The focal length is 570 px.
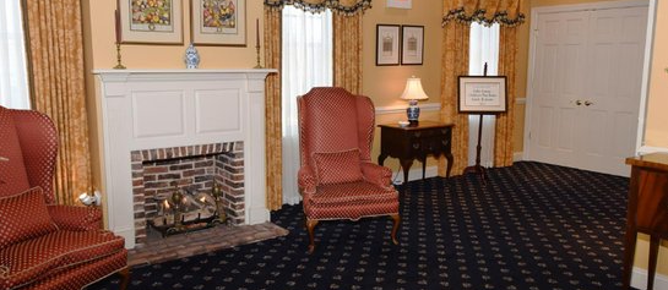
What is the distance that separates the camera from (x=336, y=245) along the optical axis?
4864 millimetres

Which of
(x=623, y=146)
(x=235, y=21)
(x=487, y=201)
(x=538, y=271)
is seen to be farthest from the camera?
(x=623, y=146)

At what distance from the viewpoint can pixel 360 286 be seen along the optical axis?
3.97 m

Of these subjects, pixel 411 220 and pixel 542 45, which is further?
pixel 542 45

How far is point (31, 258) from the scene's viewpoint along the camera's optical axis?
3.12 m

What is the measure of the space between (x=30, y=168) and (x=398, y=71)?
448 centimetres

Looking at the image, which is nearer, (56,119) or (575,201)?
(56,119)

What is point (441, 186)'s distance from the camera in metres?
7.07

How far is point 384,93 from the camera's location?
7017 mm

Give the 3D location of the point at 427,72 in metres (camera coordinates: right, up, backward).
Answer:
(1.21, 0.94, -7.44)

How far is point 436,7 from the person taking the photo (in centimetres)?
737

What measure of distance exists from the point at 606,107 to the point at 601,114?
125mm

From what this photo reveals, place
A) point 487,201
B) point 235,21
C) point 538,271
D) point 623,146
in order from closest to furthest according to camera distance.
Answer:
point 538,271
point 235,21
point 487,201
point 623,146

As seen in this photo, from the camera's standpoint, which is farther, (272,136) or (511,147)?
(511,147)

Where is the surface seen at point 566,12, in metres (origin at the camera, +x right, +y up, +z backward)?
(3.28, 1.86, -8.05)

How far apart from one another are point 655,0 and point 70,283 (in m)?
4.07

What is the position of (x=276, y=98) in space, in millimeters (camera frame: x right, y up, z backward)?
(-584, 472, -5817)

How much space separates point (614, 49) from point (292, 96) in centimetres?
447

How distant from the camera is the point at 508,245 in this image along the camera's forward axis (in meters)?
4.86

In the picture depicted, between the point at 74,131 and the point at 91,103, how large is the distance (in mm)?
269

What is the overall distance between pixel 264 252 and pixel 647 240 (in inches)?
112

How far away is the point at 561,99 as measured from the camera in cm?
829

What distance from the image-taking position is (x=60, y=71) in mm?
4588
